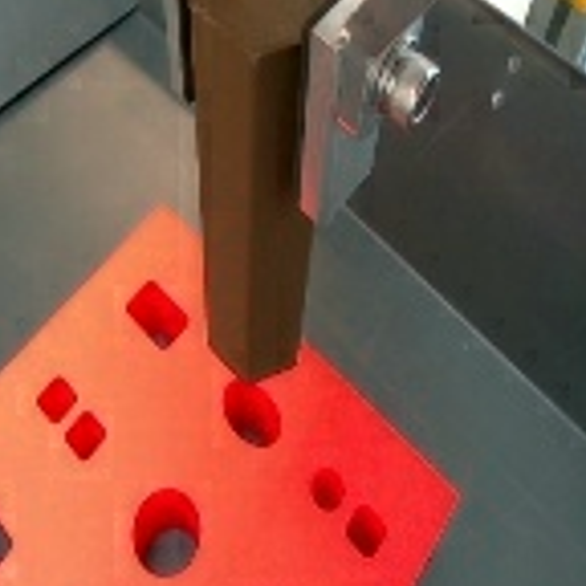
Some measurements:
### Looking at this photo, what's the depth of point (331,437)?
Estimated at 36 centimetres.

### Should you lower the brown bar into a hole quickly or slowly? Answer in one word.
Slowly

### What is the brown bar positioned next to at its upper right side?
The brown bar is next to a shiny metal bracket with a bolt in it.

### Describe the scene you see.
A brown, straight-sided bar points down toward a red board with several round and angular holes. A shiny metal piece with a bolt sits against the bar. The surroundings are mostly grey and dark surfaces.

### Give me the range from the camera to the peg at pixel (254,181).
Maybe 14 centimetres.

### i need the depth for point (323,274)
It's roughly 47 centimetres from the lens.

